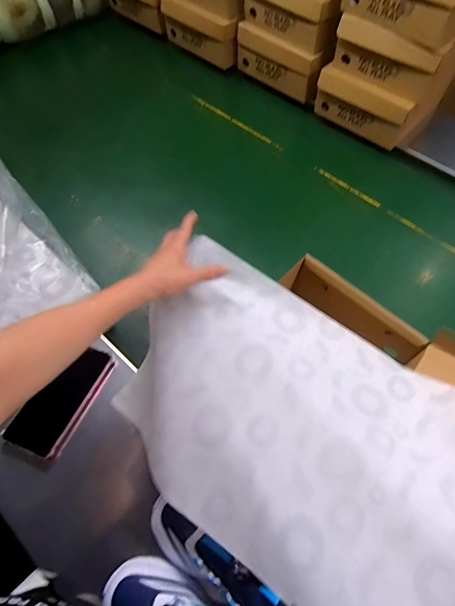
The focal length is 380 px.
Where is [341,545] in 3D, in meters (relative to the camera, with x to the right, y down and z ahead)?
(0.111, 0.230, 0.363)

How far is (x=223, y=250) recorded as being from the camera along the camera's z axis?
0.556 meters

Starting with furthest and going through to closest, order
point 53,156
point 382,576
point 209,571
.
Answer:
point 53,156 → point 209,571 → point 382,576

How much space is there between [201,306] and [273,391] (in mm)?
154

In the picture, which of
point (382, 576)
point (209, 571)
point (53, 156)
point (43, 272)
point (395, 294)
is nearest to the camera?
point (382, 576)

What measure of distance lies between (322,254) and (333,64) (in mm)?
460

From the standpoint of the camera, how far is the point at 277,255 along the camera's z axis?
2.799 ft

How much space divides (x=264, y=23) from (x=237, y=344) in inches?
35.13

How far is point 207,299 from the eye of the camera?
0.526 m

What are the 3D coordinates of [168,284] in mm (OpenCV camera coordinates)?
(-73, -26, 491)

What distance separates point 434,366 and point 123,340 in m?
0.521

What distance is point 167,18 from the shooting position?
42.29 inches

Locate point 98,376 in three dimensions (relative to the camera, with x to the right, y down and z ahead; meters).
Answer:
(-0.194, 0.110, 0.607)

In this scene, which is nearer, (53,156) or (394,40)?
(394,40)

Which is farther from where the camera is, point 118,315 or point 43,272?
point 43,272

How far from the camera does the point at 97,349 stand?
0.614 m

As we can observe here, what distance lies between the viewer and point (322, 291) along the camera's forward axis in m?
0.615

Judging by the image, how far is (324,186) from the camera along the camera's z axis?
0.859 meters

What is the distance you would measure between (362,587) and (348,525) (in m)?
0.047

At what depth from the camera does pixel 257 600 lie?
37.8 centimetres

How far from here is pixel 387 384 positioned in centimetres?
46.9

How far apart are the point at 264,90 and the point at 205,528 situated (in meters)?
1.096

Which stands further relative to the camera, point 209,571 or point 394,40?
point 394,40
